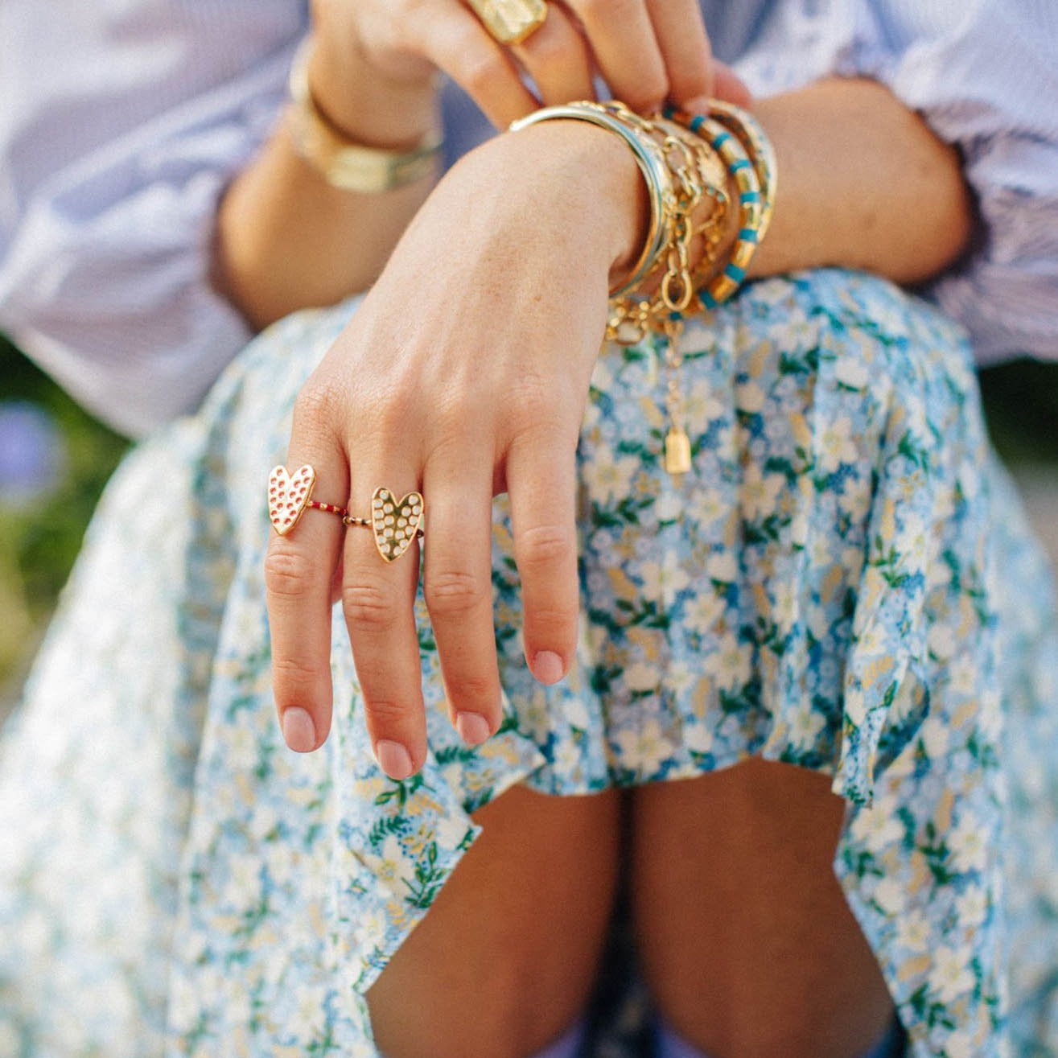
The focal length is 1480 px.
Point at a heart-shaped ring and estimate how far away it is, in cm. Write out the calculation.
Position in the image: (293, 497)
Opposite edges: (268, 494), (347, 511)
Size in the image = sqrt((347 - 268)^2 + (511 - 494)^2) = 81 px
Real size ≈ 2.0 cm
Distance from the camera = focal length * real size / size in the image = 1480 * 2.0 / 81 = 36.5 cm
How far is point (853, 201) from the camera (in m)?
0.461
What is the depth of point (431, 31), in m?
0.434
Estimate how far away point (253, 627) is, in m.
0.471
